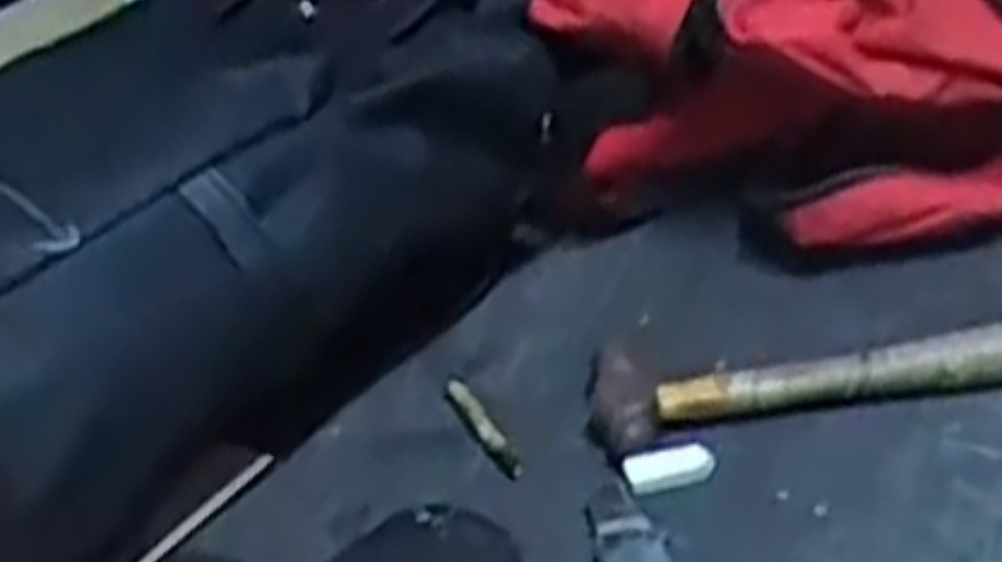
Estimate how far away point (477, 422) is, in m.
0.724
